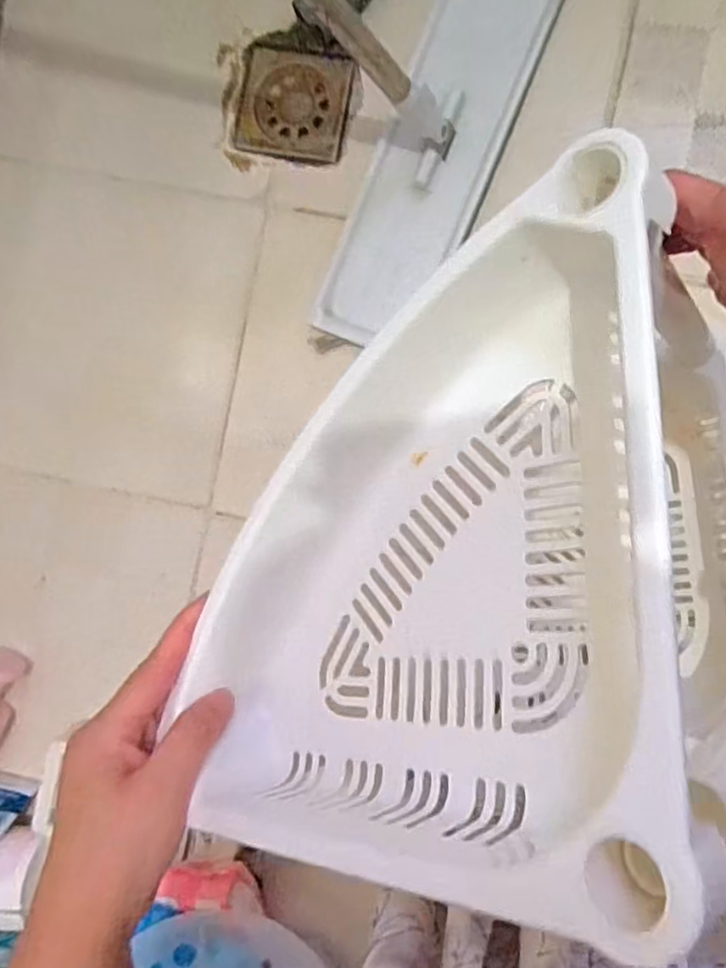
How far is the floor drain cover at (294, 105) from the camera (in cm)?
63.1
